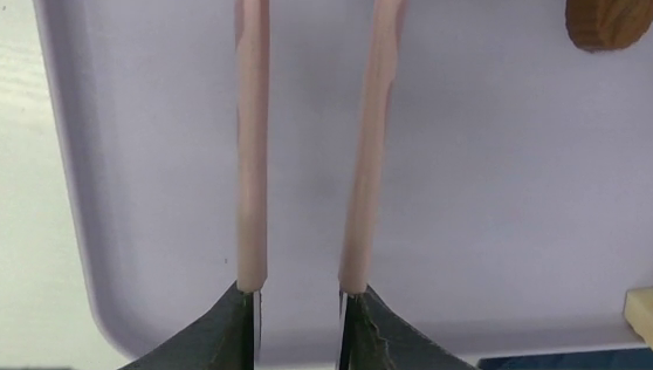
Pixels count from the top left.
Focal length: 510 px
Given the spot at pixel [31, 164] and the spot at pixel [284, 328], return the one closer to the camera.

the spot at pixel [31, 164]

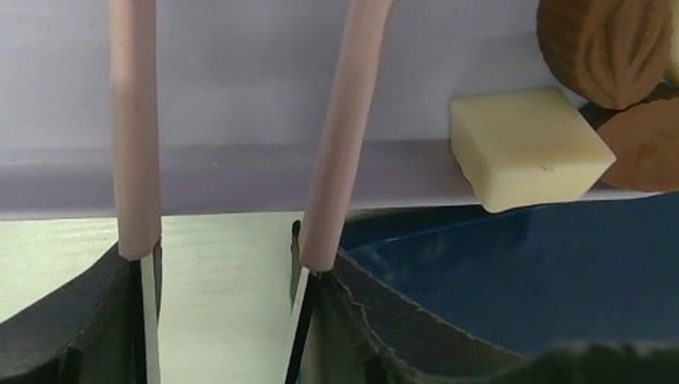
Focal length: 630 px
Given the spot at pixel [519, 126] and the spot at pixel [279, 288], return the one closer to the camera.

the spot at pixel [519, 126]

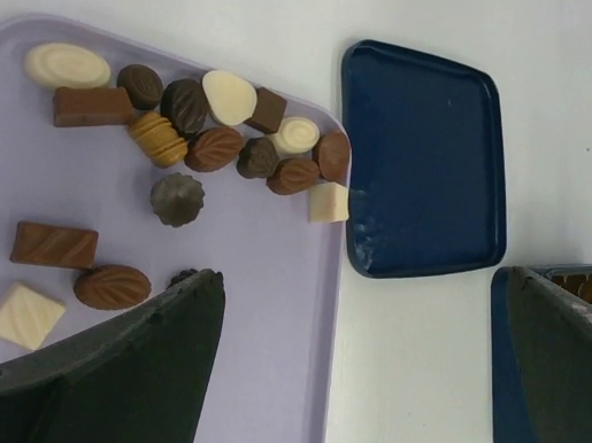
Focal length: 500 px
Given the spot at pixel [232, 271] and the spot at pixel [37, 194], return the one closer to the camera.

the spot at pixel [37, 194]

